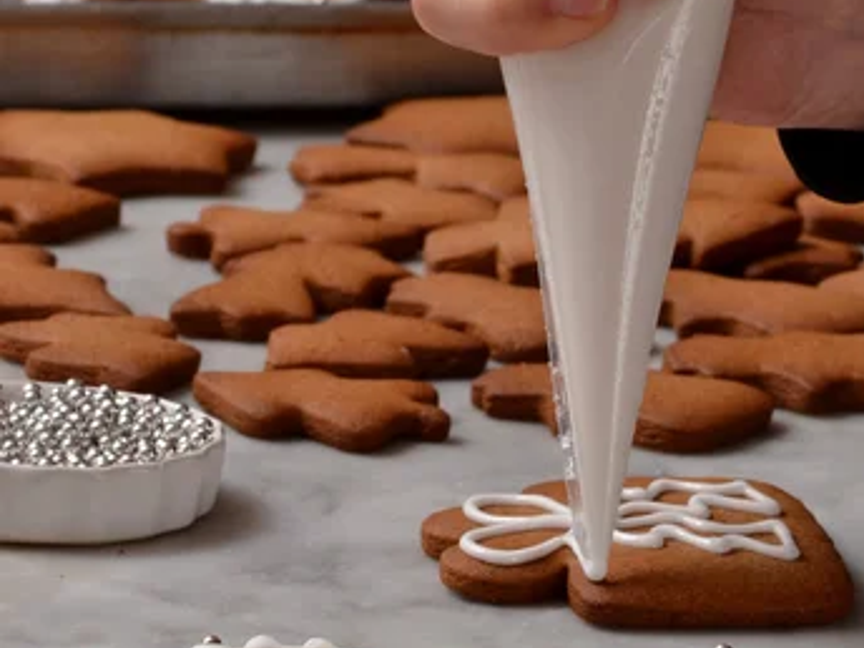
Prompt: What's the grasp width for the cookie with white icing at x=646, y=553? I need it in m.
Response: 0.076

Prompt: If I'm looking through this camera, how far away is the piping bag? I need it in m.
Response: 0.796

